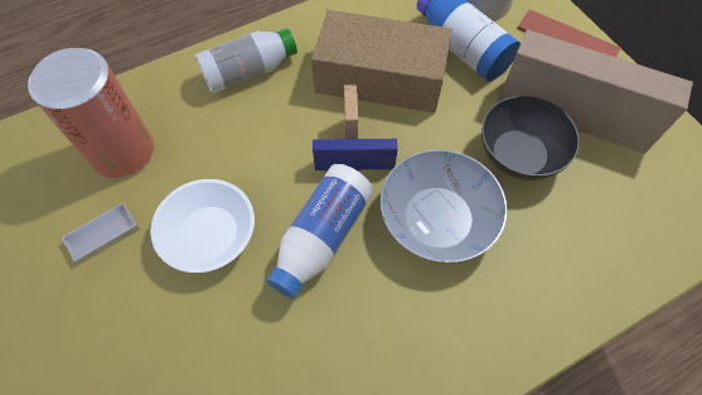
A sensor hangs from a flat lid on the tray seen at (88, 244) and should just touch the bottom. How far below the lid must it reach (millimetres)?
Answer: 8 mm
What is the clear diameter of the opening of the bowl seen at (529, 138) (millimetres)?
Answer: 91 mm
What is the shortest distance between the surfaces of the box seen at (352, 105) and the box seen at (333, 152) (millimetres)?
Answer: 9 mm
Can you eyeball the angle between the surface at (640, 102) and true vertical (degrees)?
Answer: 0°
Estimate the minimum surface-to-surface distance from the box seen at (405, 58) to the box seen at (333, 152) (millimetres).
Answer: 68 mm
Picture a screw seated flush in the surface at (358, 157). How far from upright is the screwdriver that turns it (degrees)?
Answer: 90°
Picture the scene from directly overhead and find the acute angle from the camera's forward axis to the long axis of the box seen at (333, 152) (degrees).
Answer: 89°
